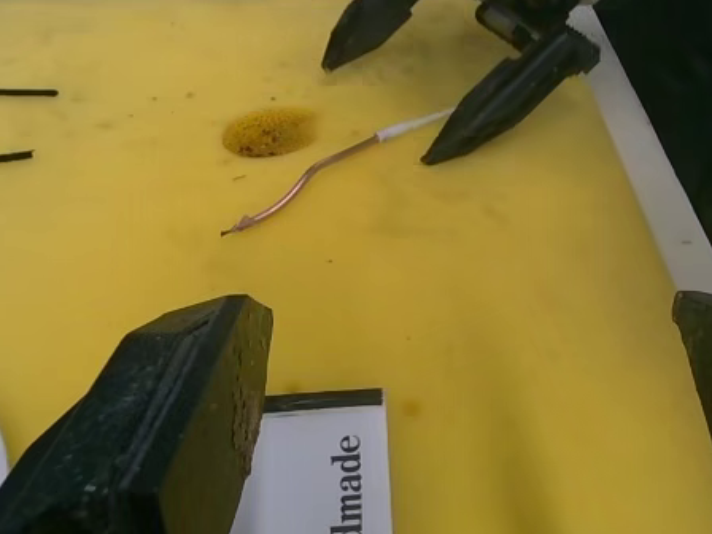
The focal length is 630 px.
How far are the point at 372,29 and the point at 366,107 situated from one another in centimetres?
4.7

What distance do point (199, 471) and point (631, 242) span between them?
0.202m

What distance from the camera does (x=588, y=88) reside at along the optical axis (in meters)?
0.292

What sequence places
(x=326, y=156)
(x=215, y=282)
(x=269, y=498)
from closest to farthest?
(x=269, y=498)
(x=215, y=282)
(x=326, y=156)

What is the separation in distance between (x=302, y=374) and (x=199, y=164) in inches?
4.63

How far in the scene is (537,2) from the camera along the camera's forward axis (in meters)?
0.260

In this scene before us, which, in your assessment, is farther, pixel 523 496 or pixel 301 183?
pixel 301 183

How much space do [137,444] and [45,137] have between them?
0.270 meters

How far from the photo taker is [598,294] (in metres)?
0.210

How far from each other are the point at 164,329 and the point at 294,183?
185mm

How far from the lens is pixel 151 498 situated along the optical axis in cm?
5.8

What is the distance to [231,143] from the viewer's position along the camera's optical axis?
0.919 ft

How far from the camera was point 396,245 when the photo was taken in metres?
0.231

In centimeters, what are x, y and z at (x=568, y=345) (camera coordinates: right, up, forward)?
(6.8, -2.5, 19.7)

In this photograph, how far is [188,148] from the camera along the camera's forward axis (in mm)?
280

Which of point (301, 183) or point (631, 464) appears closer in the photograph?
point (631, 464)

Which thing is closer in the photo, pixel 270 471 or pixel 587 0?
pixel 270 471

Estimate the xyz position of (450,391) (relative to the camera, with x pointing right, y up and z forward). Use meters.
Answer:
(0.029, -0.038, 0.189)

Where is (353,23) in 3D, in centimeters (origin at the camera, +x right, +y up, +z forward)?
(-0.1, 11.8, 30.4)

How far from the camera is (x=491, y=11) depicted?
0.959ft

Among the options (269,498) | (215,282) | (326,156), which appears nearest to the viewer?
(269,498)

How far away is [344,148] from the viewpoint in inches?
10.71

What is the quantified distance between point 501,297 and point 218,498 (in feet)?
0.501
